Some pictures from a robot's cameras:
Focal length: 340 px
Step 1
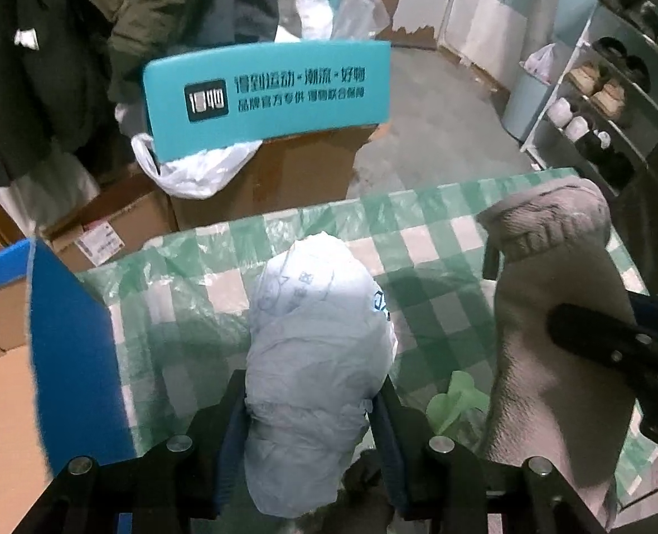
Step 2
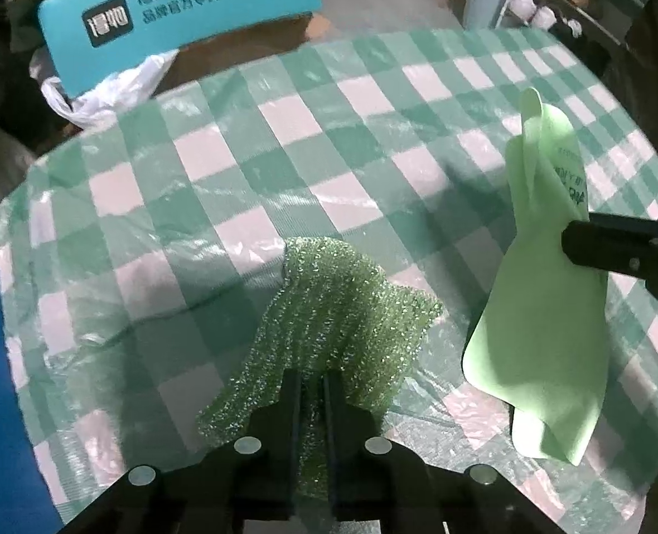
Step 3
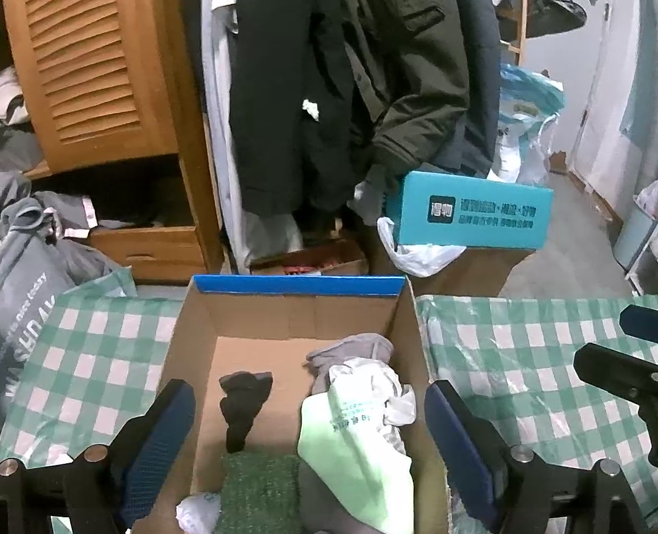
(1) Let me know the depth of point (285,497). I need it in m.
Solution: 0.255 m.
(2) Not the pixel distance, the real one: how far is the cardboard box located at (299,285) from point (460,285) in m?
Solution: Best guess: 0.499 m.
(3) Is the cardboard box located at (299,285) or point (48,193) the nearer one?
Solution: That's the cardboard box located at (299,285).
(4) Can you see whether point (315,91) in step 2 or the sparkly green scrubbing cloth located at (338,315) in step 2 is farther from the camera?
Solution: Looks like point (315,91) in step 2.
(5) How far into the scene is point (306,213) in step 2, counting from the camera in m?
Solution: Its depth is about 0.184 m.
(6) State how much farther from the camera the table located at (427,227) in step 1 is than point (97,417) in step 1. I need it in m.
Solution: Just about 0.166 m.
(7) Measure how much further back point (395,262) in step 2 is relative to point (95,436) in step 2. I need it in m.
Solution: The gap is 0.071 m.
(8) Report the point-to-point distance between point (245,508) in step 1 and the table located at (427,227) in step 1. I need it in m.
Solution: About 0.278 m, straight-line.
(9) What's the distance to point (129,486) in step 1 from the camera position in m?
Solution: It's about 0.057 m away.
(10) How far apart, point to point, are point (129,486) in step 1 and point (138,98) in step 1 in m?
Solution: approx 0.421 m
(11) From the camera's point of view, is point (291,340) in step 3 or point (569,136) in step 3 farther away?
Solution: That would be point (569,136) in step 3.
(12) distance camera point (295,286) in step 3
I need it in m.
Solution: 0.342 m or so.
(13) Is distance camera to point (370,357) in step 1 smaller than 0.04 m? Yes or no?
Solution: No.
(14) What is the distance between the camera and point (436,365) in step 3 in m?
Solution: Maybe 0.368 m.
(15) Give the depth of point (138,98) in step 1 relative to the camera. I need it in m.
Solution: Its depth is about 0.333 m.
